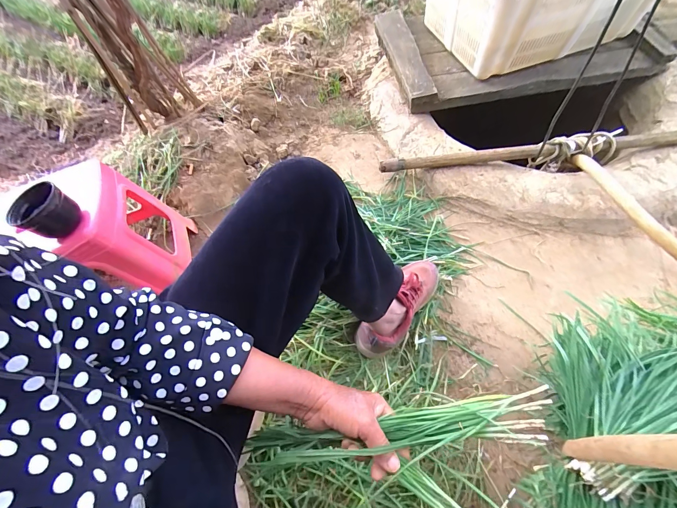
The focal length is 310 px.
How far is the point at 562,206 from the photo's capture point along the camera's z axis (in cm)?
84.7

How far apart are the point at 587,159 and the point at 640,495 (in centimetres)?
82.4

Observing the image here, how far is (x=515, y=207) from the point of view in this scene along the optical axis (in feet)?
2.841

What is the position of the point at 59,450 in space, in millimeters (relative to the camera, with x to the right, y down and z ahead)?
(-172, 122, 194)

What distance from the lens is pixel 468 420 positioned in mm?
340

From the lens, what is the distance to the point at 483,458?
63.9cm

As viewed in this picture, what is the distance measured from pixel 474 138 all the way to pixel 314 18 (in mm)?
866

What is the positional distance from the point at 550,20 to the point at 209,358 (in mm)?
1212

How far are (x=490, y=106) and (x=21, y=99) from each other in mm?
2104

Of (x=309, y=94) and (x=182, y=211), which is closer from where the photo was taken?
(x=182, y=211)

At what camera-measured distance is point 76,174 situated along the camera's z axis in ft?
2.130

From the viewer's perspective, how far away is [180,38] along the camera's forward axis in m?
1.670

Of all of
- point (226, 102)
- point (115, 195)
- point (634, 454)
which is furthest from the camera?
point (226, 102)

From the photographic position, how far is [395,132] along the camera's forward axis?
1.038m

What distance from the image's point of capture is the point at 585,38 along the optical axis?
39.75 inches

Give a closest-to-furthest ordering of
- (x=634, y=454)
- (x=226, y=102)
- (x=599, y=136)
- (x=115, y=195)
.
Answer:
(x=634, y=454)
(x=115, y=195)
(x=599, y=136)
(x=226, y=102)

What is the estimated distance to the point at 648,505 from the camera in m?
0.415

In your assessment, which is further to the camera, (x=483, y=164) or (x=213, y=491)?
(x=483, y=164)

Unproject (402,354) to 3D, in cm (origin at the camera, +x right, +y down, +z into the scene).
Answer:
(14.7, 23.1, 72.1)

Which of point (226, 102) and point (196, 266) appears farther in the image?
point (226, 102)

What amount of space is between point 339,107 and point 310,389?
1.045 m

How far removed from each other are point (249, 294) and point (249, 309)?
0.078 ft

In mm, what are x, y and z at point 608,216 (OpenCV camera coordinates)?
(714, -100, 832)
